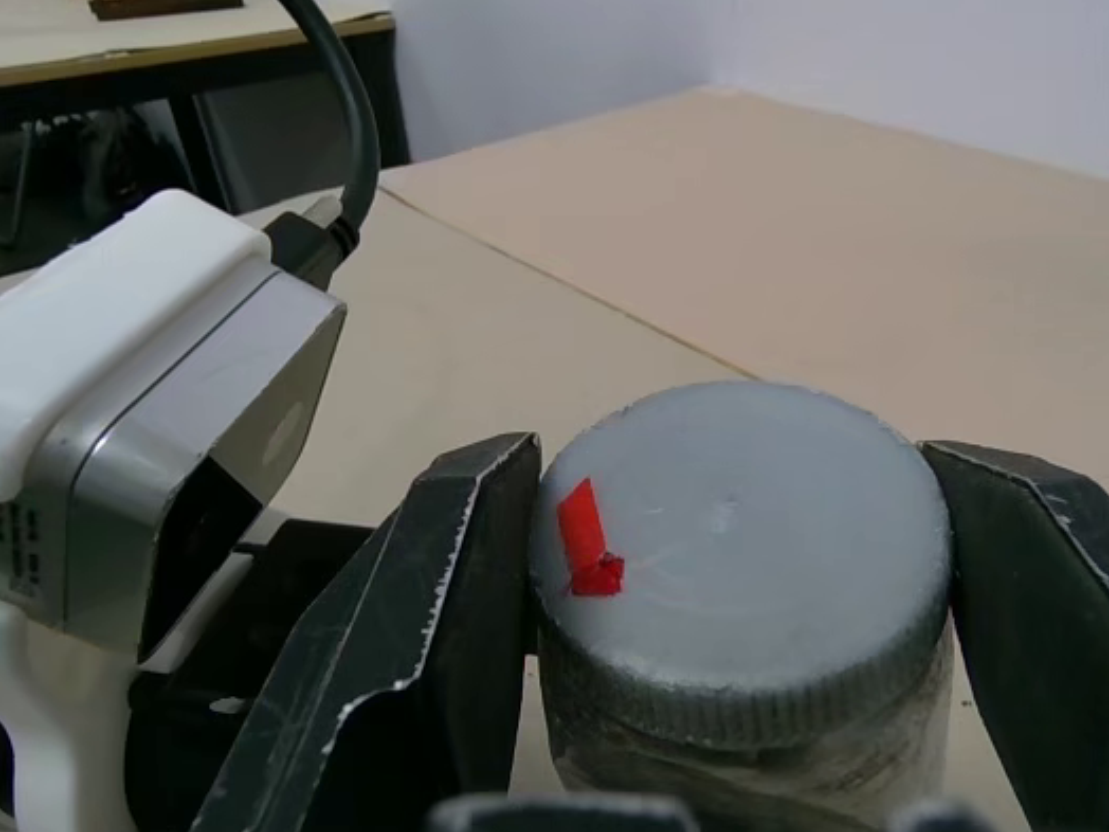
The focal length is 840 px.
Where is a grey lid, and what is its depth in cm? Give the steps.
Location: (775, 523)
Edges: (532, 565), (949, 565)
Apparent size = 949 − 532 = 417 px
Real size ≈ 4.3 cm
Depth = focal length × real size ÷ apparent size = 840 × 4.3 ÷ 417 = 8.7 cm
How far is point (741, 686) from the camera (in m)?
0.074
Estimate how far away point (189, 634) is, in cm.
13.6
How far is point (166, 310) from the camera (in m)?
0.095
